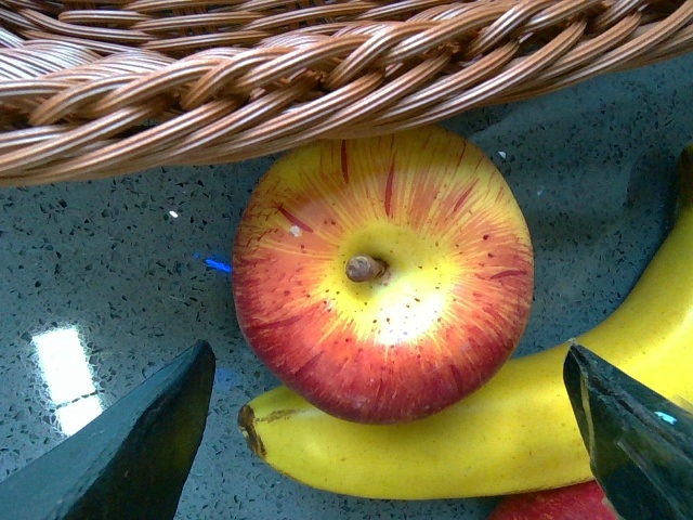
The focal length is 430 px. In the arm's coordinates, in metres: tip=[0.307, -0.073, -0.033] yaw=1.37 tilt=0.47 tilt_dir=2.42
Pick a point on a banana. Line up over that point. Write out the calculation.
Banana: pixel (509, 439)
Spot straight below the gripper: (383, 356)
Gap right in the picture ≈ 0.044 m
Gap up in the picture ≈ -0.032 m
Picture right, in the arm's axes = (cos(yaw), sin(yaw)) = (cos(1.37), sin(1.37)) = (0.199, 0.980)
Picture up, in the arm's axes = (-sin(yaw), cos(yaw)) = (-0.980, 0.199)
Move = gap right × picture right + gap up × picture up = 0.044 × (0.199, 0.980) + (-0.032) × (-0.980, 0.199) = (0.040, 0.037) m
Goal = tip + move = (0.307, -0.073) + (0.040, 0.037) = (0.347, -0.036) m
Distance to move = √(0.040² + 0.037²) = 0.054 m
Lined up before the move (within 0.02 m)? 0.054 ≥ 0.02, so no
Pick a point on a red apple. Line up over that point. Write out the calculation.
Red apple: pixel (580, 501)
Spot straight below the gripper: (383, 356)
Gap right in the picture ≈ 0.069 m
Gap up in the picture ≈ -0.054 m
Picture right, in the arm's axes = (cos(yaw), sin(yaw)) = (cos(1.37), sin(1.37)) = (0.199, 0.980)
Picture up, in the arm's axes = (-sin(yaw), cos(yaw)) = (-0.980, 0.199)
Move = gap right × picture right + gap up × picture up = 0.069 × (0.199, 0.980) + (-0.054) × (-0.980, 0.199) = (0.067, 0.057) m
Goal = tip + move = (0.307, -0.073) + (0.067, 0.057) = (0.374, -0.016) m
Distance to move = √(0.067² + 0.057²) = 0.088 m
Lined up before the move (within 0.02 m)? 0.088 ≥ 0.02, so no
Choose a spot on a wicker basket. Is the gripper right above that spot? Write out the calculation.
Wicker basket: pixel (116, 87)
Spot straight below the gripper: (383, 356)
Gap right in the picture ≈ -0.052 m
Gap up in the picture ≈ 0.052 m
Picture right, in the arm's axes = (cos(yaw), sin(yaw)) = (cos(1.37), sin(1.37)) = (0.199, 0.980)
Picture up, in the arm's axes = (-sin(yaw), cos(yaw)) = (-0.980, 0.199)
Move = gap right × picture right + gap up × picture up = -0.052 × (0.199, 0.980) + 0.052 × (-0.980, 0.199) = (-0.061, -0.041) m
Goal = tip + move = (0.307, -0.073) + (-0.061, -0.041) = (0.246, -0.114) m
Distance to move = √((-0.061)² + (-0.041)²) = 0.073 m
Lined up (within 0.02 m)? 0.073 ≥ 0.02, so no
